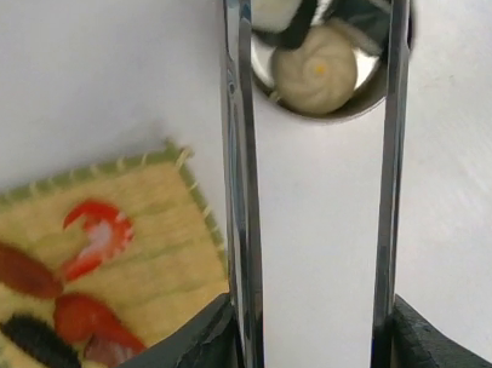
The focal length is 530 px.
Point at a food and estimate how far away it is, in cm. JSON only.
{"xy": [313, 69], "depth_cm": 34.4}
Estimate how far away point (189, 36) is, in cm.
37.0
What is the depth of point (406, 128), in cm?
40.3
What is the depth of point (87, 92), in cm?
37.6
